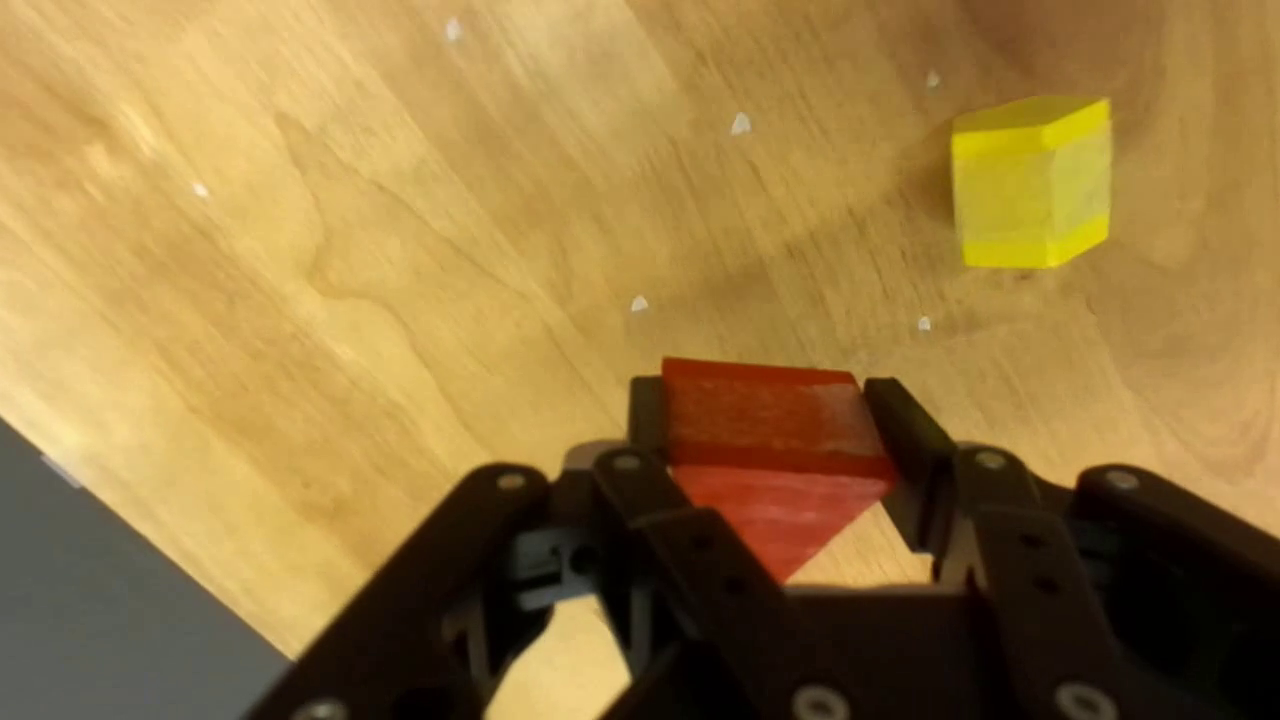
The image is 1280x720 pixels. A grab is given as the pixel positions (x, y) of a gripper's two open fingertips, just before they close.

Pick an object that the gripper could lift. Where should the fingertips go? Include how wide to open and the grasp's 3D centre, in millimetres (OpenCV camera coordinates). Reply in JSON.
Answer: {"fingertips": [[904, 199], [1121, 147]], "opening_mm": 62, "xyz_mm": [110, -57, 221]}

